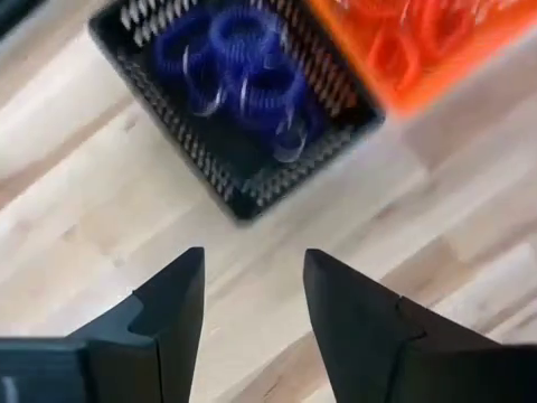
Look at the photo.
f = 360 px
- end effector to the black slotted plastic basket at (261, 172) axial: 6.3 in
